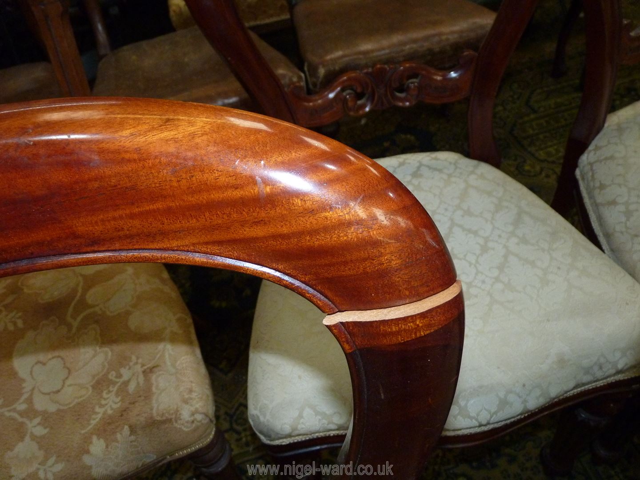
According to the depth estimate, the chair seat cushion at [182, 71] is 1205 mm from the camera.
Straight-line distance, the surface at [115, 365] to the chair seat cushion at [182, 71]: 706 mm.
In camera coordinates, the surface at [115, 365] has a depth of 688 mm.
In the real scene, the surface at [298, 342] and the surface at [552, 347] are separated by 283 mm, point to point.
